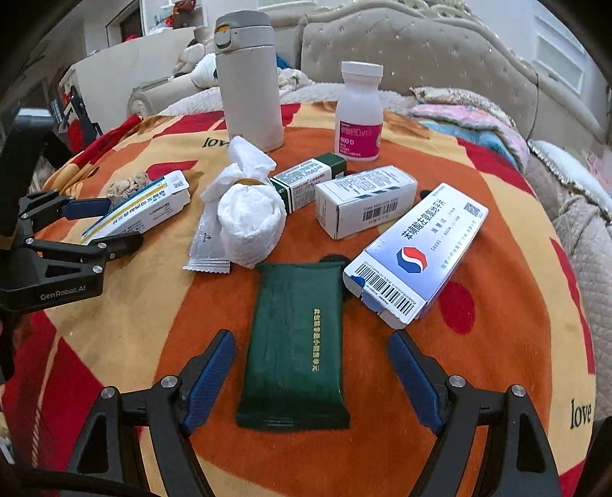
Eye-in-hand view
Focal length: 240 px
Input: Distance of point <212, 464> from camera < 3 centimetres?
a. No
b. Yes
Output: a
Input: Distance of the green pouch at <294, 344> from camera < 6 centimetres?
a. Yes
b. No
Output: b
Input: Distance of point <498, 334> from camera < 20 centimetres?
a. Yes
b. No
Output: a
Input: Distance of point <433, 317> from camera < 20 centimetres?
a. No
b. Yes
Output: b
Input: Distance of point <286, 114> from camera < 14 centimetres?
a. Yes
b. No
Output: b
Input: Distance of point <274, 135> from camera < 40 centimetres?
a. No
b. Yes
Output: b
